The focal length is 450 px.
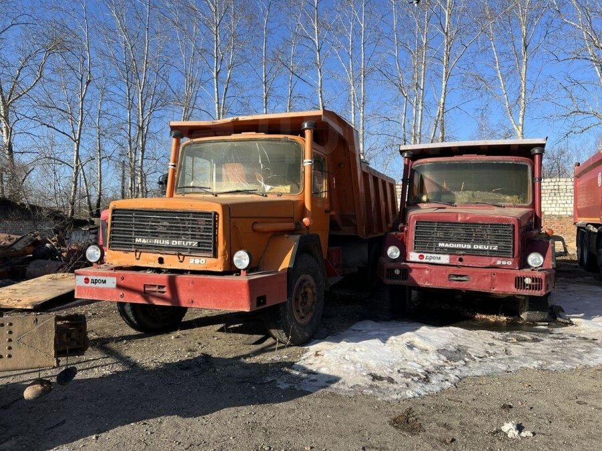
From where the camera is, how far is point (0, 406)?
3785mm

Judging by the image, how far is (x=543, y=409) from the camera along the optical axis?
375 centimetres

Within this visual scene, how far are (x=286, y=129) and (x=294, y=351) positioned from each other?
2.93 metres

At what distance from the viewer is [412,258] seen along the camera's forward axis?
6.43m

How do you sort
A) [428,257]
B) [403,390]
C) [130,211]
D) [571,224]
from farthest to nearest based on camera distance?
[571,224] → [428,257] → [130,211] → [403,390]

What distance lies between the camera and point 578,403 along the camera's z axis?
386cm

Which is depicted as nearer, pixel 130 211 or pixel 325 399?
pixel 325 399

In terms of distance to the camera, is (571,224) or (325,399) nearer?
(325,399)

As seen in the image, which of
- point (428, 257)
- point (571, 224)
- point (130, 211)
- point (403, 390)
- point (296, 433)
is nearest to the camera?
point (296, 433)

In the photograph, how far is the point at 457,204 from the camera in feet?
23.3

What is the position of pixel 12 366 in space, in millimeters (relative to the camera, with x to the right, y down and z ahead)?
(-2213, 1082, 3441)

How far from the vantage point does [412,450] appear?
311 cm

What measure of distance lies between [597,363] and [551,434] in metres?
2.07

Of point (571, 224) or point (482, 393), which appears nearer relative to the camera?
point (482, 393)

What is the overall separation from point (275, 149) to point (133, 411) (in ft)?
11.2

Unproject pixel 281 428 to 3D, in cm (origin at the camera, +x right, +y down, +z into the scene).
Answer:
(-14, 154, 340)

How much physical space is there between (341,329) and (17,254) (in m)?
8.37

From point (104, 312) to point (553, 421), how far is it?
20.5ft

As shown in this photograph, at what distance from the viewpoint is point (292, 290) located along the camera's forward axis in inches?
200

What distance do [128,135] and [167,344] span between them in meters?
18.9

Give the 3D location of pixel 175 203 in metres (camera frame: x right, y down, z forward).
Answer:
(-1.34, -0.24, 4.81)

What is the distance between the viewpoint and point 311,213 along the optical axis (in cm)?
568

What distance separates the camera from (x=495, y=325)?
6531mm
